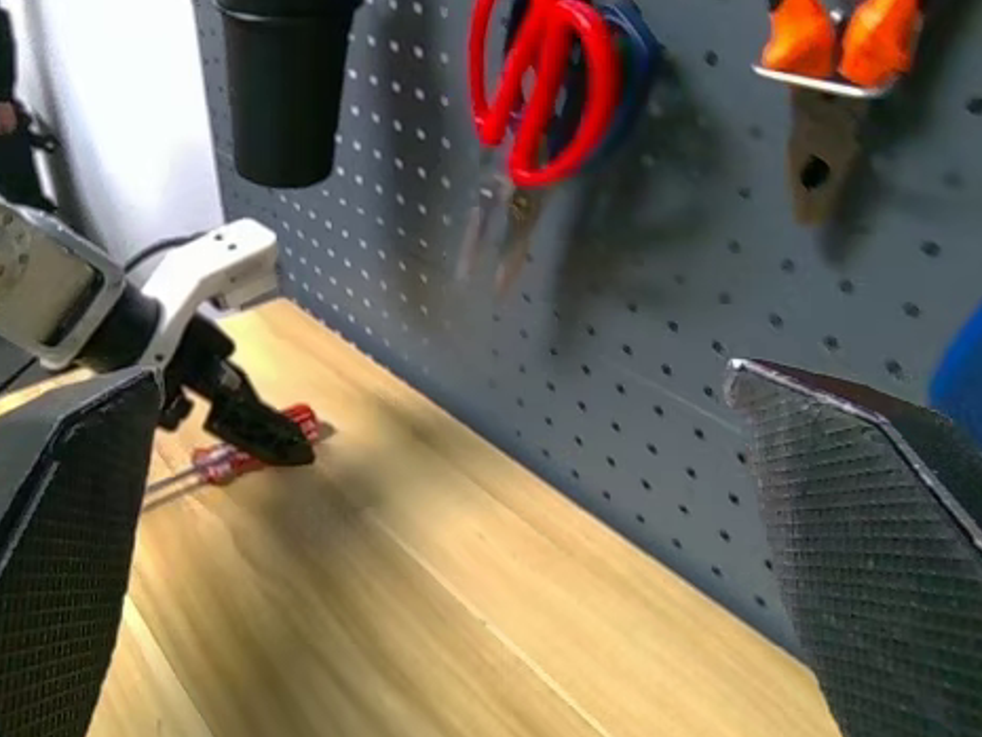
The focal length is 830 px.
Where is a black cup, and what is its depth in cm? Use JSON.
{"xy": [286, 24], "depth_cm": 43.3}
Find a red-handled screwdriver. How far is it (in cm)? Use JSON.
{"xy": [220, 463], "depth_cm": 52.6}
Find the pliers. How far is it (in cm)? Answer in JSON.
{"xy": [839, 66], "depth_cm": 27.1}
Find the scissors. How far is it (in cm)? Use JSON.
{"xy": [558, 41], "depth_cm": 32.3}
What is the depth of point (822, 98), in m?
0.29
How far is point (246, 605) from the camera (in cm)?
43.1
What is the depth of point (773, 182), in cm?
32.6
